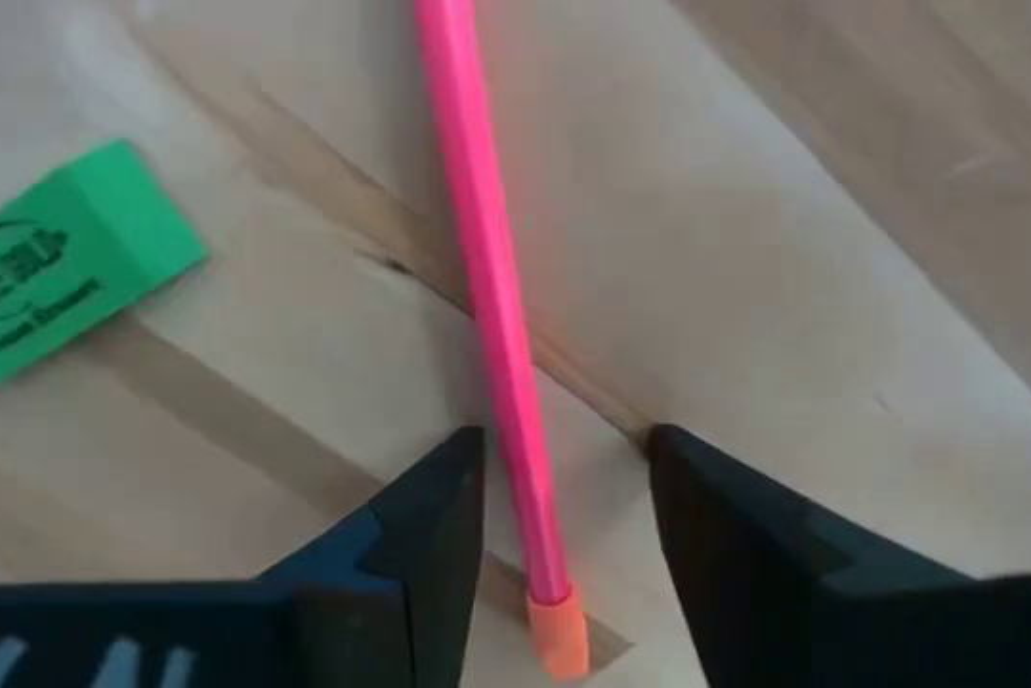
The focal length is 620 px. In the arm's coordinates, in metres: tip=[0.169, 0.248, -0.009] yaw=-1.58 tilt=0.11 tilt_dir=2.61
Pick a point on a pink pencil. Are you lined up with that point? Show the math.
Pink pencil: at (491, 325)
Going straight down, the gripper lands at: (577, 449)
Gap right in the image ≈ -0.015 m
Gap up in the image ≈ 0.026 m
Image right, in the arm's axes = (cos(yaw), sin(yaw)) = (cos(-1.58), sin(-1.58)) = (-0.009, -1.000)
Image up, in the arm's axes = (-sin(yaw), cos(yaw)) = (1.000, -0.009)
Move = gap right * image right + gap up * image up = -0.015 * (-0.009, -1.000) + 0.026 * (1.000, -0.009) = (0.026, 0.015) m
Goal = tip + move = (0.169, 0.248) + (0.026, 0.015) = (0.195, 0.263) m
Length of the move = sqrt(0.026^2 + 0.015^2) = 0.030 m
Lined up (within 0.02 m)? 0.030 >= 0.02, so no
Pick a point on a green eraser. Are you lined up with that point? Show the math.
Green eraser: at (48, 268)
Going straight down, the gripper lands at: (577, 449)
Gap right in the image ≈ -0.080 m
Gap up in the image ≈ 0.034 m
Image right, in the arm's axes = (cos(yaw), sin(yaw)) = (cos(-1.58), sin(-1.58)) = (-0.009, -1.000)
Image up, in the arm's axes = (-sin(yaw), cos(yaw)) = (1.000, -0.009)
Move = gap right * image right + gap up * image up = -0.080 * (-0.009, -1.000) + 0.034 * (1.000, -0.009) = (0.035, 0.080) m
Goal = tip + move = (0.169, 0.248) + (0.035, 0.080) = (0.204, 0.328) m
Length of the move = sqrt(0.035^2 + 0.080^2) = 0.087 m
Lined up (within 0.02 m)? 0.087 >= 0.02, so no
